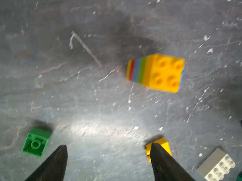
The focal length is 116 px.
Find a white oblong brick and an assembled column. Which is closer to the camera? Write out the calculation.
White oblong brick: at (215, 166), depth ≈ 23.1 cm
Assembled column: at (155, 72), depth ≈ 11.2 cm
Compare the depths: 11.2 < 23.1
Closer: assembled column
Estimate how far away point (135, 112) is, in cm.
21.8
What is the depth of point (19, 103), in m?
0.193
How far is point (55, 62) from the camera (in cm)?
19.1
